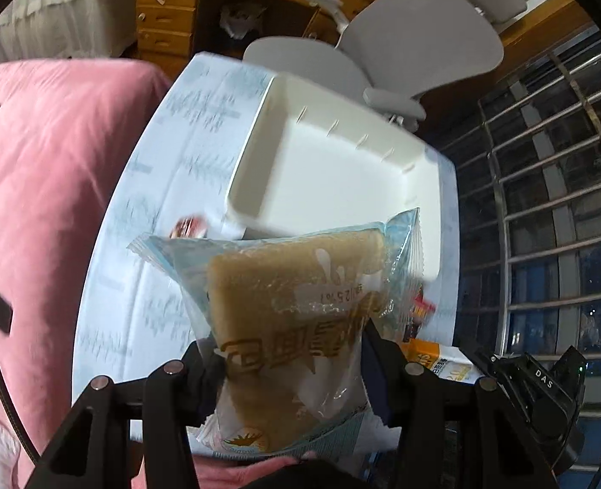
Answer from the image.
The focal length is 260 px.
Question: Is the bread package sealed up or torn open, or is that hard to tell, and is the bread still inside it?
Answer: Hard to tell if sealed, but the bread is still inside

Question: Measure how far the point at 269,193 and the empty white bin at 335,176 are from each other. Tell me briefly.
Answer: Roughly 12.0cm in a straight line.

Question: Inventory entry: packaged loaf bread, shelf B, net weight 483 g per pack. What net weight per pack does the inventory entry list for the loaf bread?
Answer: The entry lists a net weight of 483 g per pack.

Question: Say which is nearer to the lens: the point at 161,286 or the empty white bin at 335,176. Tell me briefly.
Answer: The point at 161,286 sits closer.

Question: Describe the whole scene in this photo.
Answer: A black two-fingered gripper holds a clear plastic package of bread above a table with a pale blue patterned cover. A white container and a few small wrapped items are on the table. Around it are a pink-covered bed, a grey chair, wooden drawers and a window with metal bars.

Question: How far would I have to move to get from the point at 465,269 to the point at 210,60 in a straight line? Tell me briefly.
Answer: I'd say 84.1cm.

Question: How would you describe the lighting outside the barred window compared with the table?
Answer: It is dark beyond the window, while the table is brightly lit.

